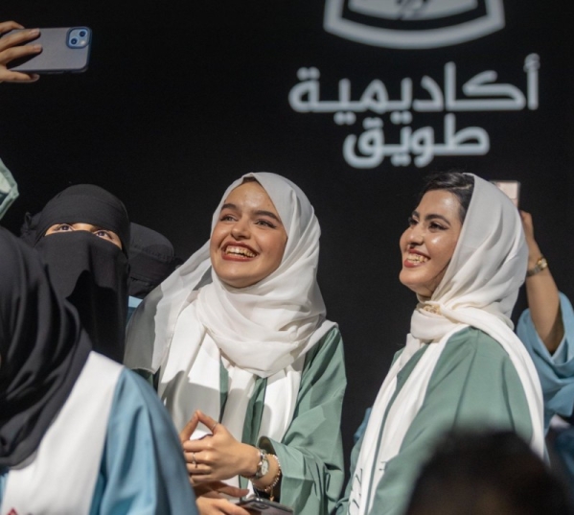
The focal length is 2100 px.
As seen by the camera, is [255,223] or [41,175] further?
[41,175]

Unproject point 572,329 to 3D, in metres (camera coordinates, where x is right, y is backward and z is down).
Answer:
(0.74, -5.44, 0.19)

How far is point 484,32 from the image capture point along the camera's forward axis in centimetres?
692

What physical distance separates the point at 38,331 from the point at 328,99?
3.75 metres

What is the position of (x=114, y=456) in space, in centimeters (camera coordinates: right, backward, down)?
(-28, -336, 32)

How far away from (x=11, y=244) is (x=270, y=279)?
227 cm

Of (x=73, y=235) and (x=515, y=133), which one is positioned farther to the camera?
(x=515, y=133)

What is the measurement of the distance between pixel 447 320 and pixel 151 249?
1738 millimetres

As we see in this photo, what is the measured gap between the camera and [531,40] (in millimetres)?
6855

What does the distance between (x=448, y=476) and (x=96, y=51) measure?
5083 mm

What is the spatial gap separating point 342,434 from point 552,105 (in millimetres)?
1307

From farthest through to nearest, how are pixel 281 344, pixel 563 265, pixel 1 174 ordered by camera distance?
pixel 563 265 > pixel 281 344 > pixel 1 174

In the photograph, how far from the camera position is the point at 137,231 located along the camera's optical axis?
22.0ft

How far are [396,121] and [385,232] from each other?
37 centimetres

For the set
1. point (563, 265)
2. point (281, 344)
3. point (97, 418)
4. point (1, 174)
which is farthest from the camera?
point (563, 265)

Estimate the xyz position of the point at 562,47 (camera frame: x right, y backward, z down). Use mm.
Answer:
(895, -6820, -683)

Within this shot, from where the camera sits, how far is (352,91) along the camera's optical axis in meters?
6.96

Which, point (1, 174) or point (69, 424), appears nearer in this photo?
point (69, 424)

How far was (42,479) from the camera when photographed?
11.0 feet

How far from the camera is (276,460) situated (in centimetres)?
498

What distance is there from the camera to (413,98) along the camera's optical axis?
6.93 m

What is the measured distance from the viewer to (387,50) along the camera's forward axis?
697cm

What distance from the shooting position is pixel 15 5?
7.25m
